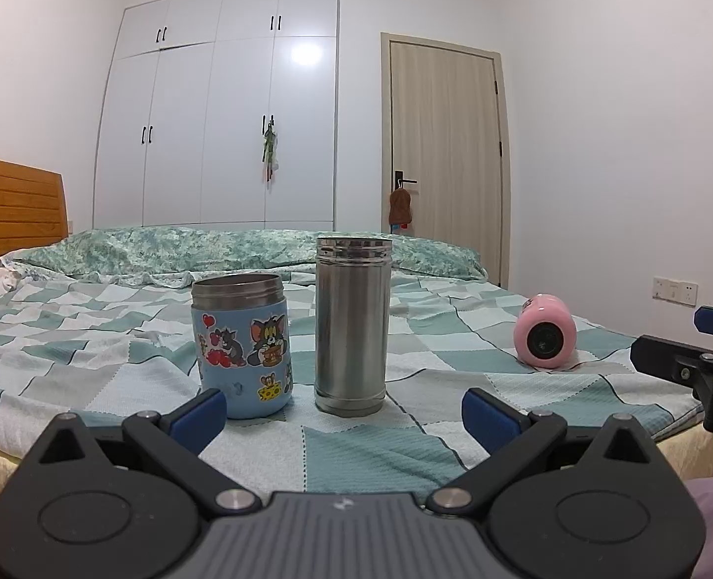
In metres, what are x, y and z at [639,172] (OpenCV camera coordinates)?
(1.286, -0.539, 1.251)

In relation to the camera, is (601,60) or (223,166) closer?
(601,60)

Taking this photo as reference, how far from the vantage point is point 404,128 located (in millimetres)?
2273

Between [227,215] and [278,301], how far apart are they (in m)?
2.115

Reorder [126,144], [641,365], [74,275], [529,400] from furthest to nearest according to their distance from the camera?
[126,144] → [74,275] → [529,400] → [641,365]

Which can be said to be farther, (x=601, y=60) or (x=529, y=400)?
(x=601, y=60)

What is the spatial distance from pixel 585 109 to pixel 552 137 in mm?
367

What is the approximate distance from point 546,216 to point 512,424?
232.2cm

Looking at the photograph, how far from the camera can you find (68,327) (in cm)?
51.0

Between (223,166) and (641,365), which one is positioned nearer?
(641,365)

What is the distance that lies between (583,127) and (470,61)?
43.18 inches

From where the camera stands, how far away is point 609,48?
1233 millimetres

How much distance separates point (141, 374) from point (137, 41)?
2.889 meters

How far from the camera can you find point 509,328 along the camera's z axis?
56.3 centimetres

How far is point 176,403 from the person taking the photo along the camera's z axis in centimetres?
28.3

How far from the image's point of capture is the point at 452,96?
7.483ft

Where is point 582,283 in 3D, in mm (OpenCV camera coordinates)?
(1226, -41, 1738)

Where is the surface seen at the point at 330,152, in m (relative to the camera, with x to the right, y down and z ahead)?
(-0.159, -0.868, 2.238)

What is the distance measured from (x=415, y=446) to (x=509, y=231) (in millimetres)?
2507

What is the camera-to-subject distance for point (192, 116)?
2089mm

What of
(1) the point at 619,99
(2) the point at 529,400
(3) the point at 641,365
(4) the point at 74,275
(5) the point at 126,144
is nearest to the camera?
(3) the point at 641,365

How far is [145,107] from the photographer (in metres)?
2.032

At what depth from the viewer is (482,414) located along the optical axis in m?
0.120
